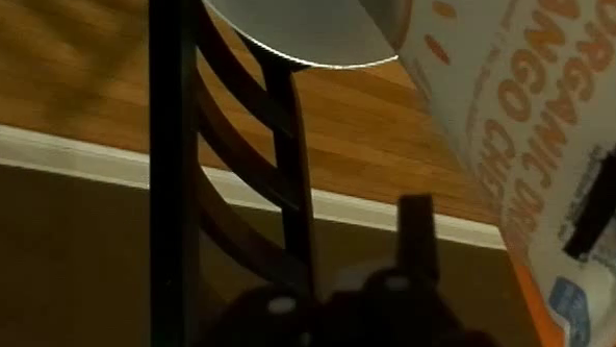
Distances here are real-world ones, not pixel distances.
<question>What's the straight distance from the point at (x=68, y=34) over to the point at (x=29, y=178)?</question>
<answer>36.0 cm</answer>
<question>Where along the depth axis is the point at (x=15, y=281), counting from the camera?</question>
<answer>165.6 cm</answer>
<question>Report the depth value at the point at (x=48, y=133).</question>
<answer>185.8 cm</answer>
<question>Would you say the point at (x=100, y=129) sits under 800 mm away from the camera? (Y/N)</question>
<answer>N</answer>
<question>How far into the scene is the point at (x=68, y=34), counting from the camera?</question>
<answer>165.4 cm</answer>
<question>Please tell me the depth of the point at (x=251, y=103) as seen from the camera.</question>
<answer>108.3 cm</answer>
